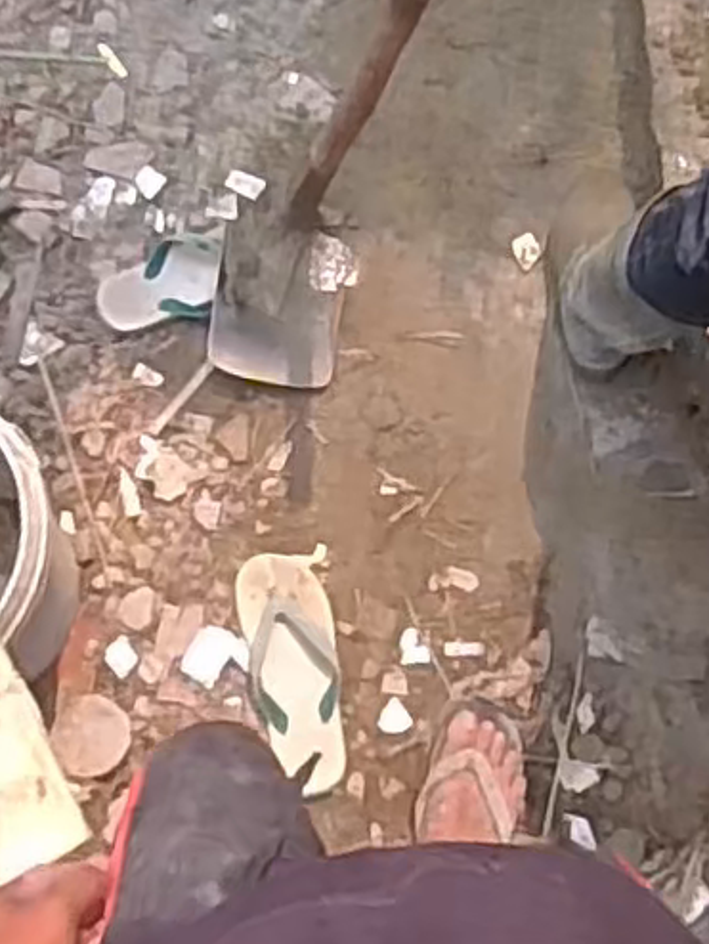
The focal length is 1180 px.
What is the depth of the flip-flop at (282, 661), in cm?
136.5
